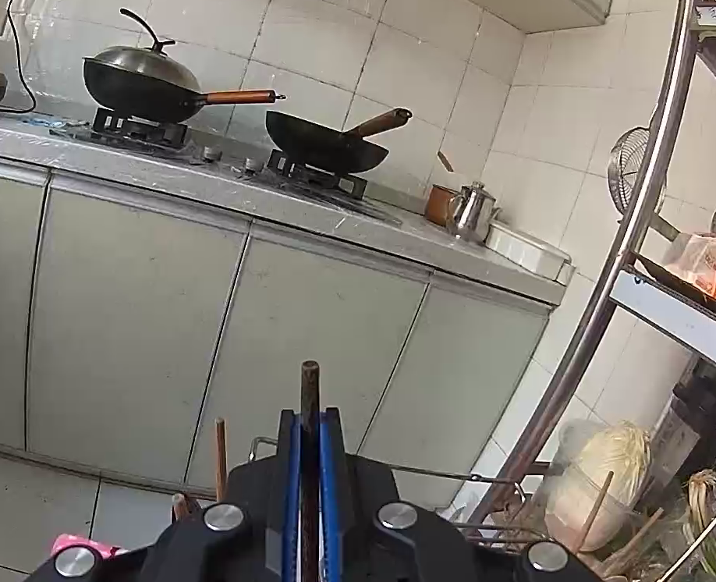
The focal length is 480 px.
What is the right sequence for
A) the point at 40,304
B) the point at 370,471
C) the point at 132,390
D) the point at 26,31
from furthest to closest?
the point at 26,31 > the point at 132,390 > the point at 40,304 > the point at 370,471

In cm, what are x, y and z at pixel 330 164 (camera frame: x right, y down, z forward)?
(-6.2, -29.7, 110.1)

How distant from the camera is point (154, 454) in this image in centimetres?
98.3

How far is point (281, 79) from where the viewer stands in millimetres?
1296

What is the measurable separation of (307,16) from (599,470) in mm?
1334

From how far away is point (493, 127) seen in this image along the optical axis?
1541mm

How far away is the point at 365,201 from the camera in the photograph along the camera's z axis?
1.216 meters

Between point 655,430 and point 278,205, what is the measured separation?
771 mm

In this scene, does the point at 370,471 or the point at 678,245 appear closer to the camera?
the point at 370,471

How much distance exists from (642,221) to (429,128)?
104.5cm

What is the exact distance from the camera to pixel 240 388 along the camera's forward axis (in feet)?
3.223

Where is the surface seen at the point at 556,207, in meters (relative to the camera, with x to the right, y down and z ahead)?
(0.547, -0.227, 1.228)

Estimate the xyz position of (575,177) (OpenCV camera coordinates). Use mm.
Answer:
(588, -304, 1177)

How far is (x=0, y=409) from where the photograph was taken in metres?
0.828

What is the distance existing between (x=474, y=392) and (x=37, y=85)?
148.0 cm

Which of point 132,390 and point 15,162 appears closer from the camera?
point 15,162

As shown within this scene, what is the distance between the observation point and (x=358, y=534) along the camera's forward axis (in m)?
0.075

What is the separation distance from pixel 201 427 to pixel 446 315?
0.597 meters

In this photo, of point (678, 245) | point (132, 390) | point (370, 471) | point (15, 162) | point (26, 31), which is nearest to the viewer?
point (370, 471)

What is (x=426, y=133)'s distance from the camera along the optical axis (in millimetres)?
1484

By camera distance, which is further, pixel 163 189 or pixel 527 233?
pixel 527 233

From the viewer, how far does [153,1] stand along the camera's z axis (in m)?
1.097

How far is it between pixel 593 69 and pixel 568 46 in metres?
0.166
